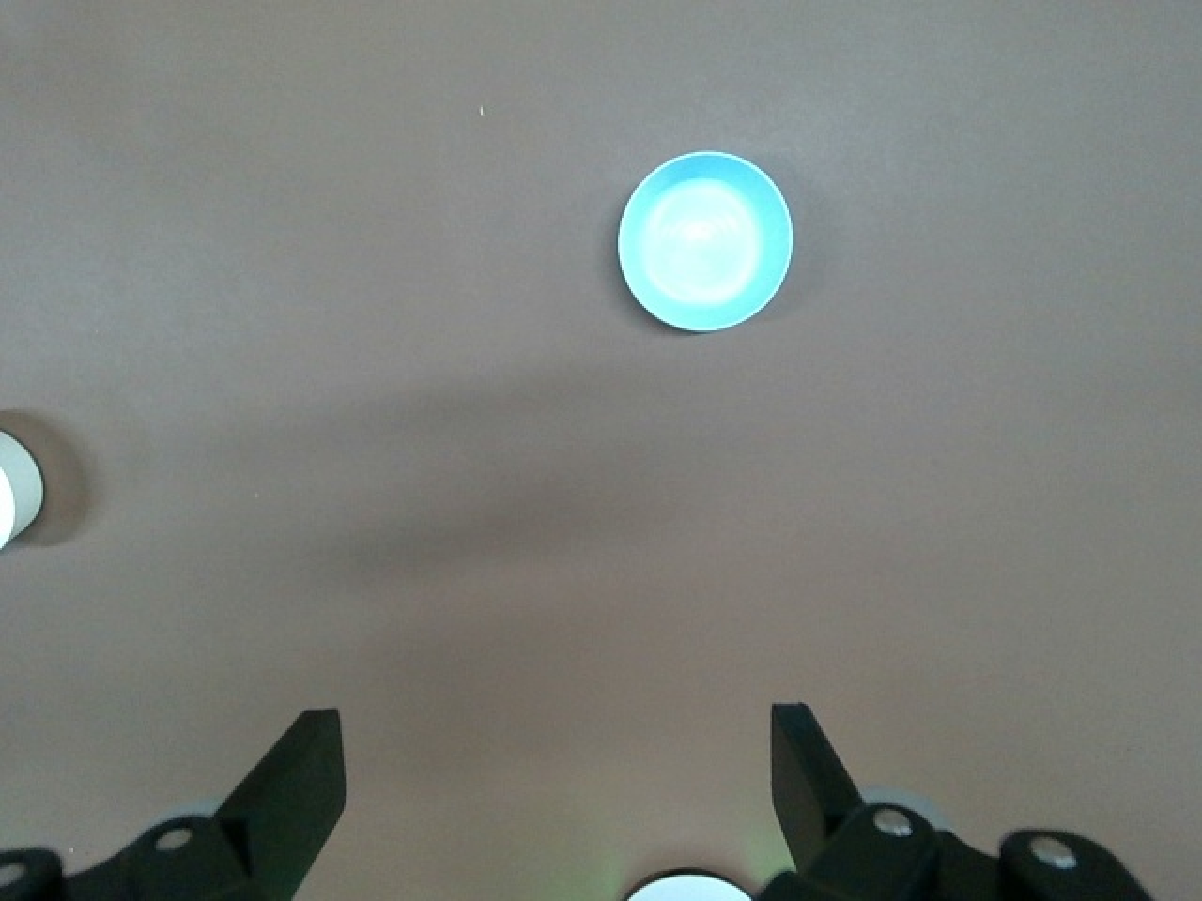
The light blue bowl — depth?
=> around 52.9 centimeters
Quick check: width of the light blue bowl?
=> around 12.3 centimeters
